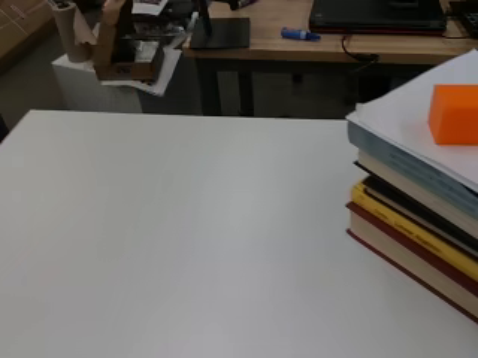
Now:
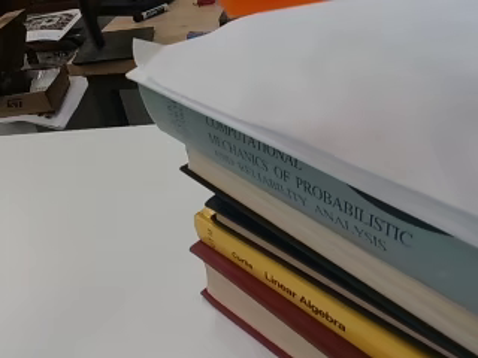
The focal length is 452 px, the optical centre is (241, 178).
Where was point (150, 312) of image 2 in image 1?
[316, 237]
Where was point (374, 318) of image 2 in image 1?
[456, 246]
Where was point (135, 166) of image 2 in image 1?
[284, 148]
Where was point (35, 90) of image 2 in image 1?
[139, 60]
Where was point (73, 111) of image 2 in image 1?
[169, 80]
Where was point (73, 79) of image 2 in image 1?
[168, 51]
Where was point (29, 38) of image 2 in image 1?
[133, 11]
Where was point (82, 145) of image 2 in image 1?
[243, 129]
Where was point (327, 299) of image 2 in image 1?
[432, 236]
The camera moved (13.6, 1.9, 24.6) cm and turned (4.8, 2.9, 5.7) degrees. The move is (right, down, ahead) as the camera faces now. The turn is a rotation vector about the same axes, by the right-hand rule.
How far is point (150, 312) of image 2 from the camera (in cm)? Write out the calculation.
In image 1: (316, 237)
Lens distortion: small
Corrected for the turn = (316, 237) rotated by (-4.8, -2.9, -5.7) degrees = (301, 269)
Shift in x = 301 − 150 = 151 px
Pixels from centre = 301 − 241 = 60 px
Depth = (focal length × move right − pixels from centre × move ahead) ÷ shift = (452 × 13.6 − 60 × 24.6) ÷ 151 = (6147.2 − 1476) ÷ 151 = 4671.2 ÷ 151 = 30.9 cm
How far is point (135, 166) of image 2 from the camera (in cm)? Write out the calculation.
In image 1: (284, 148)
Lens distortion: small
Corrected for the turn = (284, 148) rotated by (-4.8, -2.9, -5.7) degrees = (260, 183)
Shift in x = 260 − 135 = 125 px
Pixels from centre = 260 − 241 = 19 px
Depth = (focal length × move right − pixels from centre × move ahead) ÷ shift = (452 × 13.6 − 19 × 24.6) ÷ 125 = (6147.2 − 467.4) ÷ 125 = 5679.8 ÷ 125 = 45.4 cm
